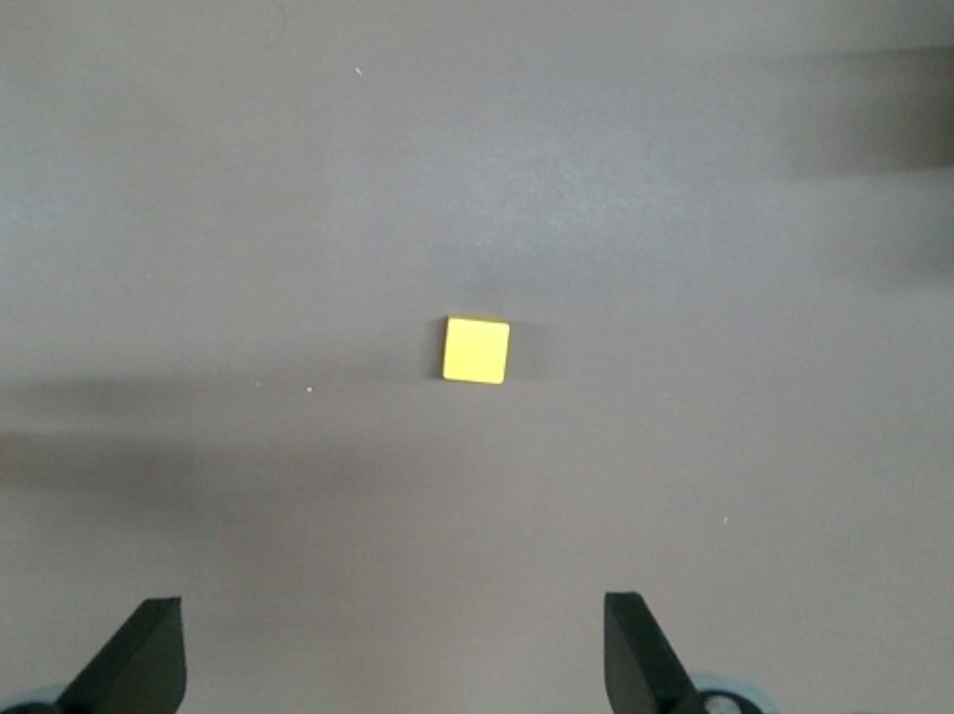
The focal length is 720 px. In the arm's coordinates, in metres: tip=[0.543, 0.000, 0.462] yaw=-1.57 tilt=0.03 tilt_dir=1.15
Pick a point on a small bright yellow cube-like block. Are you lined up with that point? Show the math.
Small bright yellow cube-like block: at (477, 344)
Where the gripper would land: (439, 361)
Offset right in the picture ~ 0.032 m
Offset up in the picture ~ 0.020 m
Picture right, in the arm's axes = (cos(yaw), sin(yaw)) = (cos(-1.57), sin(-1.57)) = (0.001, -1.000)
Picture up, in the arm's axes = (-sin(yaw), cos(yaw)) = (1.000, 0.001)
Move = offset right * picture right + offset up * picture up = 0.032 * (0.001, -1.000) + 0.020 * (1.000, 0.001) = (0.020, -0.032) m
Target = tip + move = (0.543, 0.000) + (0.020, -0.032) = (0.563, -0.032) m
Length of the move = sqrt(0.020**2 + (-0.032)**2) = 0.038 m
Lined up (within 0.02 m)? 0.038 >= 0.02, so no
